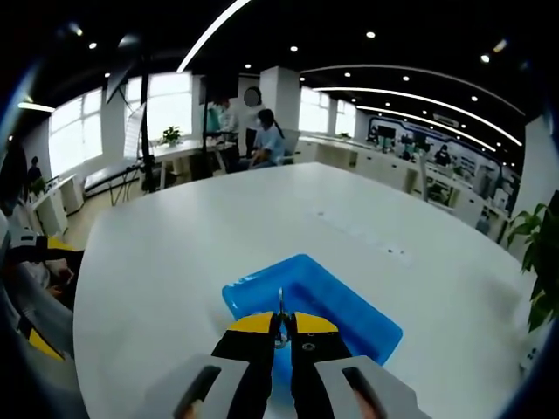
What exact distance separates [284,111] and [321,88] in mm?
1963

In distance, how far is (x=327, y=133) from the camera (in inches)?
207.71

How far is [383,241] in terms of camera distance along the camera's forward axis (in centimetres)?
38.1

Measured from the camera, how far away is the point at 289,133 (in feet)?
6.69

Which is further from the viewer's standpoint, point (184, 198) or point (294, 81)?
point (294, 81)

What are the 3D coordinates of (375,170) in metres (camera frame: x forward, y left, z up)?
(2.195, -1.259, 0.699)

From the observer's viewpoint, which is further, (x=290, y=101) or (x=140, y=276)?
(x=290, y=101)

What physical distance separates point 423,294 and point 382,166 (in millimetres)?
2310

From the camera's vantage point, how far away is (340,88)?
12.658 feet

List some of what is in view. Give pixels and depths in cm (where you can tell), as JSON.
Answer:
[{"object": "blue container", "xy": [325, 307], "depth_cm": 22.2}, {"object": "tweezers", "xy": [281, 304]}]

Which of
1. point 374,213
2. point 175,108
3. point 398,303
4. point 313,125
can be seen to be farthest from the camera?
point 313,125

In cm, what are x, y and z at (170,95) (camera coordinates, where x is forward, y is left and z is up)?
(277.6, 240.8, 276.8)

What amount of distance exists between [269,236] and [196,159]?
245.0 cm

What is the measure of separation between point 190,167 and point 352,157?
302.0 cm

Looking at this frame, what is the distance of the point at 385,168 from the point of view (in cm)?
206.4

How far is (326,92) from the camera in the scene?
15.022ft

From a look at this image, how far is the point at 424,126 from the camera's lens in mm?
3785

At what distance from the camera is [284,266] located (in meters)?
0.23
